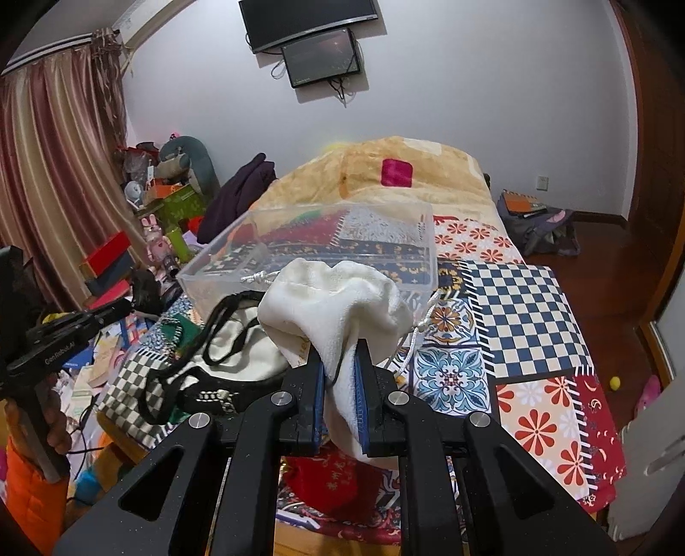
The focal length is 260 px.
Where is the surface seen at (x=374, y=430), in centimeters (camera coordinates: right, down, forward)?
(1.1, 4.1, 6.6)

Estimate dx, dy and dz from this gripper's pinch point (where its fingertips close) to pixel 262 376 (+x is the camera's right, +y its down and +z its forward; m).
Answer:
(-0.054, 0.032, 0.052)

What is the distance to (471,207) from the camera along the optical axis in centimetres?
55.7

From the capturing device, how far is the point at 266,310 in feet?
0.417

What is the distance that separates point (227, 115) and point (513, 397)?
1895 mm

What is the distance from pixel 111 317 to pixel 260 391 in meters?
0.155

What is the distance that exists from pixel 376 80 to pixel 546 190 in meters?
1.218

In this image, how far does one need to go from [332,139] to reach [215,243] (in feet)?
4.437

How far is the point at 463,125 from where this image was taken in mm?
1139

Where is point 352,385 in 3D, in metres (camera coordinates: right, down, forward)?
(0.007, 0.040, 0.098)

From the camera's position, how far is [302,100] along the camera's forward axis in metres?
1.253

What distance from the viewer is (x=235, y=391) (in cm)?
16.3

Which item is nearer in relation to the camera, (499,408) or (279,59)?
(499,408)

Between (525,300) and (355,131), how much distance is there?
140.8 centimetres

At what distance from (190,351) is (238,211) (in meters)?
0.721

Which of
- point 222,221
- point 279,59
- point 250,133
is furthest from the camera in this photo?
point 250,133

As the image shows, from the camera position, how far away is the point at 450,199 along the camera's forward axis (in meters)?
0.582

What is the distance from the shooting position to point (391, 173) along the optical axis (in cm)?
65.2

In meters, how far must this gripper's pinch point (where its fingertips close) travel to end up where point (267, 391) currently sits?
0.079

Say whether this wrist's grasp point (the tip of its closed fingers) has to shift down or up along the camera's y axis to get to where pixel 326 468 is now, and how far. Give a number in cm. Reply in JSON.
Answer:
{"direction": "down", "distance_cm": 7.8}

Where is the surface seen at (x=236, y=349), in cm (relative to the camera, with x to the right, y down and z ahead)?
(-7.7, 5.2, 19.4)

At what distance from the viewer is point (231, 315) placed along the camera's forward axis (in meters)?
0.207

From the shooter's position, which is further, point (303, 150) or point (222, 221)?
point (303, 150)

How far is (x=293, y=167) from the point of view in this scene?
1552 mm

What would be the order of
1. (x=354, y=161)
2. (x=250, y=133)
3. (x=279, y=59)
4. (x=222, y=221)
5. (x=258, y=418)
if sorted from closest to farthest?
(x=258, y=418) → (x=354, y=161) → (x=222, y=221) → (x=279, y=59) → (x=250, y=133)

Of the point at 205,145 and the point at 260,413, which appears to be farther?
the point at 205,145

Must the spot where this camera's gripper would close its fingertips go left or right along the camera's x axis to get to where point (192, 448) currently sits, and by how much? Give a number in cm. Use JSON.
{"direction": "left", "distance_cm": 3.8}
